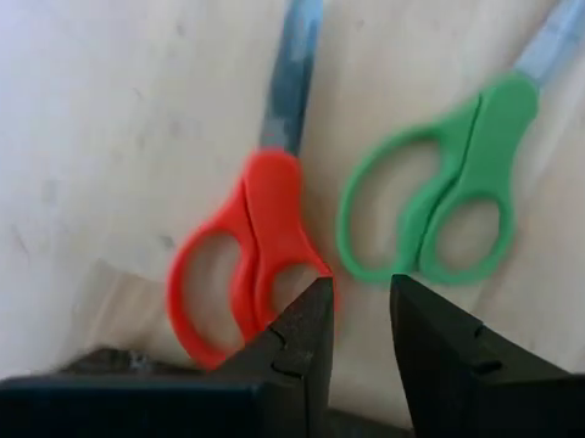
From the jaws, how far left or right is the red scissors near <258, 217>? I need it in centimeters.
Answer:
Left 3.0 centimeters.
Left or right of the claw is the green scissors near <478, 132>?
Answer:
Right.
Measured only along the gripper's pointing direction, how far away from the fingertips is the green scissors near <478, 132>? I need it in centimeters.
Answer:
About 2.2 centimeters.
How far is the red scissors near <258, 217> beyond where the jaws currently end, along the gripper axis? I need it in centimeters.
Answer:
About 1.5 centimeters.
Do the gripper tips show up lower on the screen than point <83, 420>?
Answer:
No.
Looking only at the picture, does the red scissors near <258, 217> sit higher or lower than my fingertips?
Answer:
Higher.
